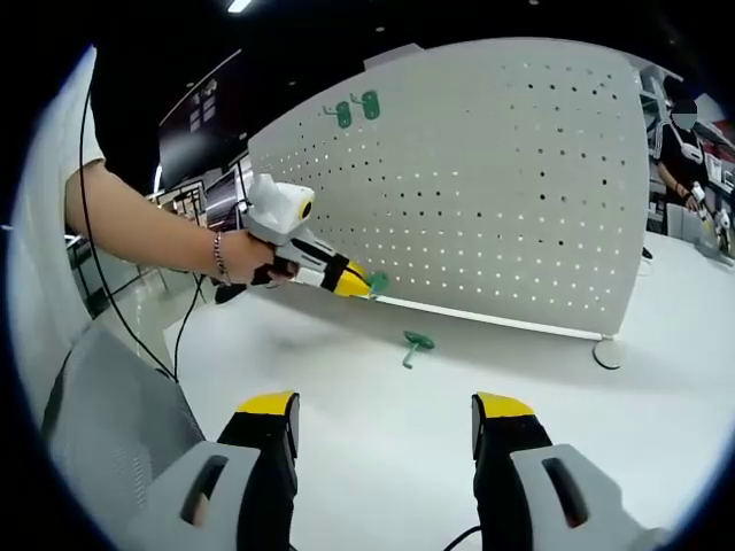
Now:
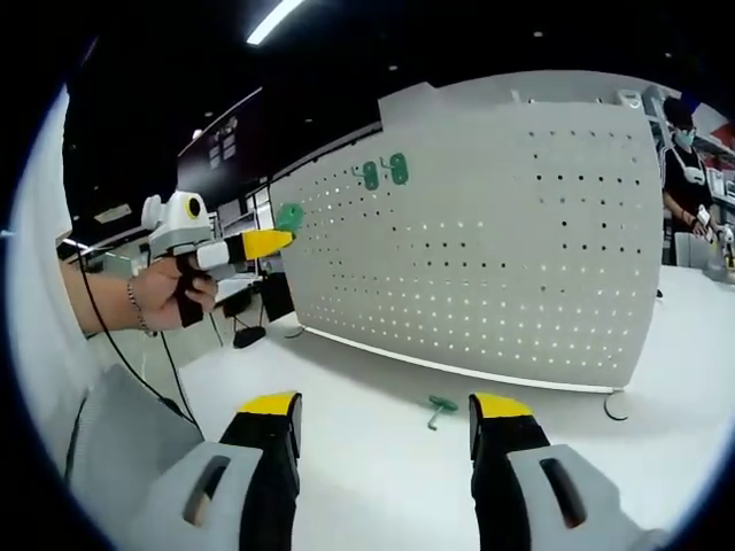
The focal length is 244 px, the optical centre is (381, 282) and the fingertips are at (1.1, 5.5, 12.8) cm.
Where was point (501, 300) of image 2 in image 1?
[477, 231]
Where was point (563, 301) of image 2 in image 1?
[544, 232]
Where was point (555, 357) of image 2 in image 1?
[538, 295]
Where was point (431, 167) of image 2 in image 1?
[404, 102]
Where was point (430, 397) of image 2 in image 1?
[405, 334]
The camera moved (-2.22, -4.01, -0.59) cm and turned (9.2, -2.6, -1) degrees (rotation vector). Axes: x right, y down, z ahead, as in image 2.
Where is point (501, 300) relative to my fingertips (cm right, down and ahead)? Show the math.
In image 1: (477, 231)
Lens distortion: too large to triangulate
Estimated depth ≈ 28.6 cm
Right of the camera ≈ 15.4 cm
Down from the camera ≈ 2.3 cm
From the fingertips = (right, down, depth) − fingertips = (15.4, 2.3, 28.6) − (1.1, 5.5, 12.8) = (14.3, -3.2, 15.8) cm
Between the fingers? no
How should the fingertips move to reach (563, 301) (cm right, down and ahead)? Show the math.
In image 1: (544, 232)
Lens distortion: too large to triangulate
Estimated depth ≈ 23.4 cm
Right of the camera ≈ 22.0 cm
Down from the camera ≈ 2.3 cm
From the fingertips = (right, down, depth) − fingertips = (22.0, 2.3, 23.4) − (1.1, 5.5, 12.8) = (20.9, -3.2, 10.6) cm
Between the fingers? no
